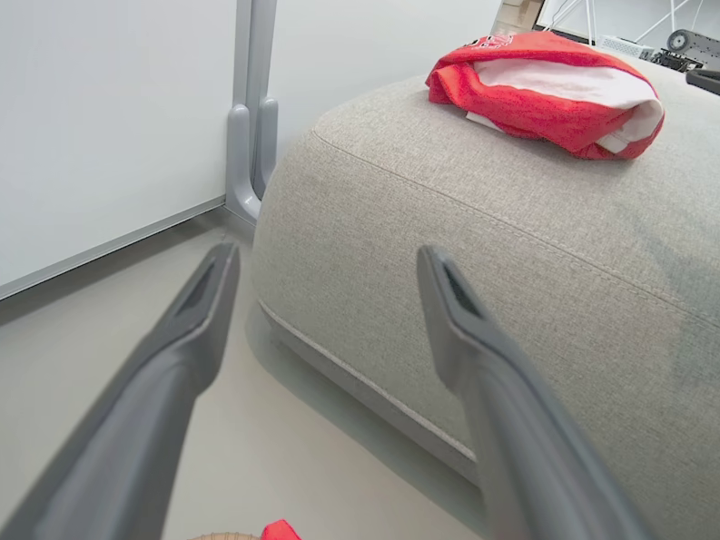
Q: Which has more distance from the camera: point (x=471, y=198) or point (x=713, y=172)?
A: Point (x=713, y=172)
Q: Does point (x=440, y=446) appear deeper in the image than point (x=430, y=201)?
A: Yes
Q: Find the depth of point (x=484, y=138). No need to be exact. Say it as you would aloud.
A: Four hundred nineteen millimetres
Q: Would point (x=389, y=235) be farther from the viewpoint than point (x=270, y=379)?
A: No
Q: need distance point (x=713, y=172) to point (x=471, y=198)
No need to be exact. Say it as you would aloud.
A: Two hundred sixty-six millimetres
Q: What distance separates point (x=484, y=138) from point (x=430, y=201)? No need to be exact. Say it as you would aloud.
A: Ninety-five millimetres
